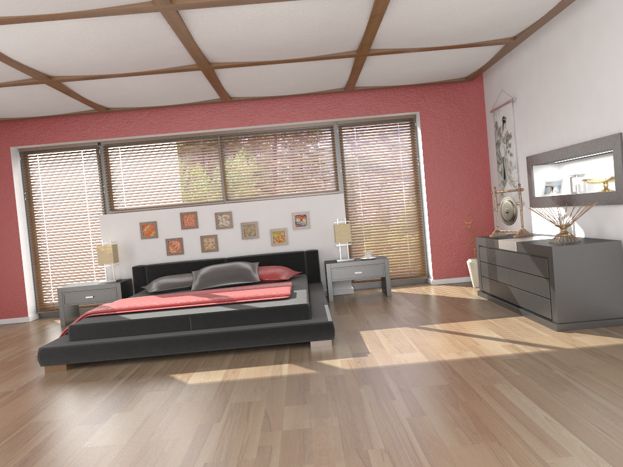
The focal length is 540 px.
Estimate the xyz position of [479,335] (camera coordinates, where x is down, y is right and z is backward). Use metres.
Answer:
(0.74, 1.22, -3.94)

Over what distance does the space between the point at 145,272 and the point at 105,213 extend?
1.04 meters

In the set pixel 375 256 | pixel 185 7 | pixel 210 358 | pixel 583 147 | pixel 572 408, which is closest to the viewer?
pixel 572 408

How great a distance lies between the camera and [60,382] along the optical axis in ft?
12.0

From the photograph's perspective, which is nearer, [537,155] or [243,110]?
[537,155]

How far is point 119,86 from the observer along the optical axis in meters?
5.07

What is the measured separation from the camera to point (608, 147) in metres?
3.98

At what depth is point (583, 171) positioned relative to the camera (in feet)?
16.0

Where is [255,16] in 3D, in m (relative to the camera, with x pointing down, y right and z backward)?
(-1.46, -0.37, -3.63)

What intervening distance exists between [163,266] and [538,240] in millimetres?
3995

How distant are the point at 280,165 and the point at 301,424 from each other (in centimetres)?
447

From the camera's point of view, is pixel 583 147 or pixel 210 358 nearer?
pixel 210 358

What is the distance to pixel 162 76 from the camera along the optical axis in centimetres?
494

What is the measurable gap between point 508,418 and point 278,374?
4.81ft

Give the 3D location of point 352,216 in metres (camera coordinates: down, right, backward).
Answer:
(-0.21, 0.51, -6.69)

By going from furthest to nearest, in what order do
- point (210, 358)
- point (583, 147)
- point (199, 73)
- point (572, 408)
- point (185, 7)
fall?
point (199, 73) → point (583, 147) → point (210, 358) → point (185, 7) → point (572, 408)

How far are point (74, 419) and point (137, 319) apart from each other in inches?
49.8

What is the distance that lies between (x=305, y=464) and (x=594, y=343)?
2.27 meters

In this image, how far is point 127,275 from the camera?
6.39 m

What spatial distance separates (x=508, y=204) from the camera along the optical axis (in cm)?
514

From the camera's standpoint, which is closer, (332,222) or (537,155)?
(537,155)

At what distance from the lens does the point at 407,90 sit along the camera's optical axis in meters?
6.47

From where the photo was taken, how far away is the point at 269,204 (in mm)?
6393
